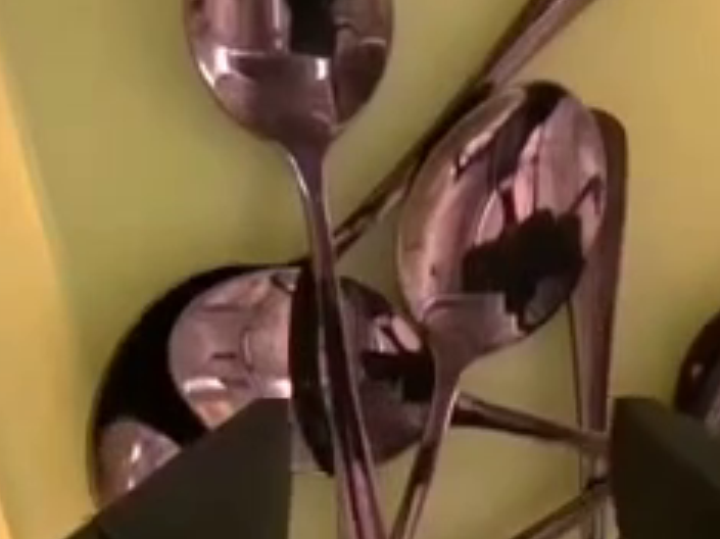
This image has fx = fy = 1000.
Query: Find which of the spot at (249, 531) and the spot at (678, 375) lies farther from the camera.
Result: I think the spot at (678, 375).
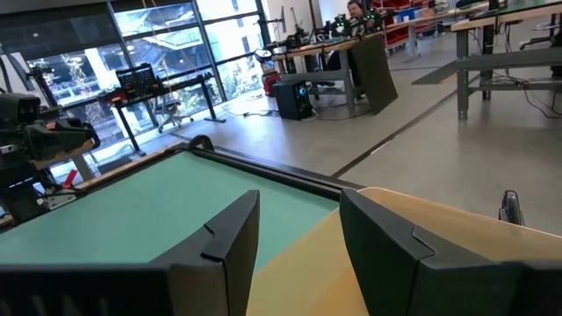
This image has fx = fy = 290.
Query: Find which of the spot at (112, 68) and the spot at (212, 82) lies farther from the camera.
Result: I think the spot at (212, 82).
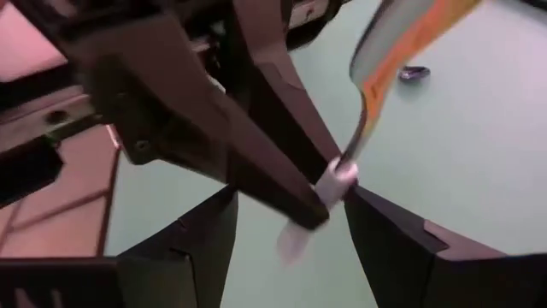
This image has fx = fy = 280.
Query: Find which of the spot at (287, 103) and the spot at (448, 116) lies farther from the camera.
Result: I think the spot at (448, 116).
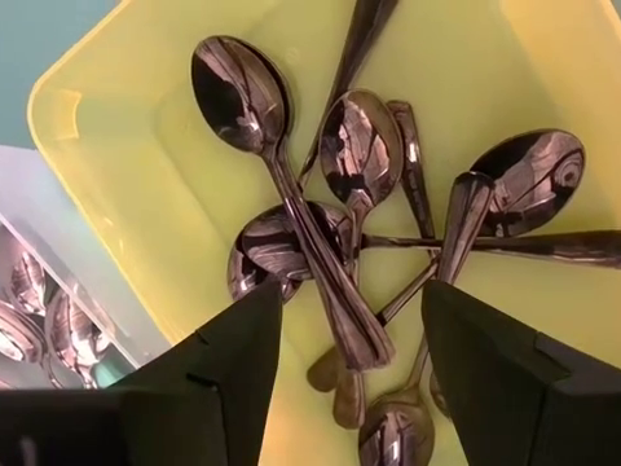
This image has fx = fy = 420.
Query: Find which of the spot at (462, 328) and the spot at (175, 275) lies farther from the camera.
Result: I think the spot at (175, 275).
